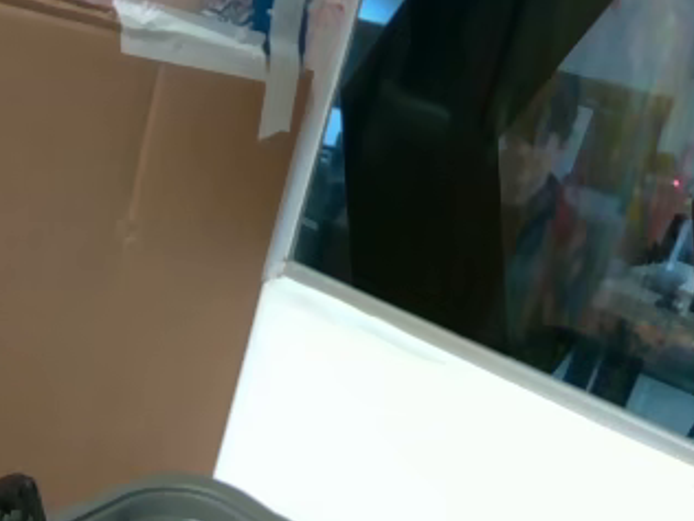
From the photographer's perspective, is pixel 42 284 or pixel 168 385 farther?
pixel 168 385

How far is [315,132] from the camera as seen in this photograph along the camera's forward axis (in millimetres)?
853

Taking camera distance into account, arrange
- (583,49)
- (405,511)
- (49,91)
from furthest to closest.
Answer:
(405,511) > (583,49) > (49,91)

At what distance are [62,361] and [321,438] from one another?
0.32 metres

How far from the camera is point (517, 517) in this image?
2.372 feet

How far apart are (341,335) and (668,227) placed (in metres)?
0.37

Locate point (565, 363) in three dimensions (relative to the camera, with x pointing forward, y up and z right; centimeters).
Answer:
(73.5, -10.8, 22.9)

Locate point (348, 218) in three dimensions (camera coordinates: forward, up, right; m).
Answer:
(0.867, 0.050, 0.002)

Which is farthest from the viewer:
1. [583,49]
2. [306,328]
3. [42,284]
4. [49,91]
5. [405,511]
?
[306,328]

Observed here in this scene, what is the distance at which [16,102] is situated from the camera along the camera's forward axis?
533 mm

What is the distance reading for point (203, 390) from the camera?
84.6cm

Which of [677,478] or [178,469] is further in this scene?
[178,469]

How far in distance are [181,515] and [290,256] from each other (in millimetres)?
399

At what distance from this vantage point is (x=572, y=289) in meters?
0.73

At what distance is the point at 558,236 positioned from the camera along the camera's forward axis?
28.89 inches

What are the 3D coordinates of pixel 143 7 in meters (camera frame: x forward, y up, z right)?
(0.596, 0.208, -0.167)

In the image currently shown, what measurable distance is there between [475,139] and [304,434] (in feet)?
1.31

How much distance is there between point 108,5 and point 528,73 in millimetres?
417

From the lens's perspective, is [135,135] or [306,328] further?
[306,328]

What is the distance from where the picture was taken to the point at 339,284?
86.9 centimetres

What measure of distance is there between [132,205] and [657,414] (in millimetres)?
541

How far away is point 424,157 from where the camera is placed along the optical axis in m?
0.81

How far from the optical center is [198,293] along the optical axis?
2.552 feet
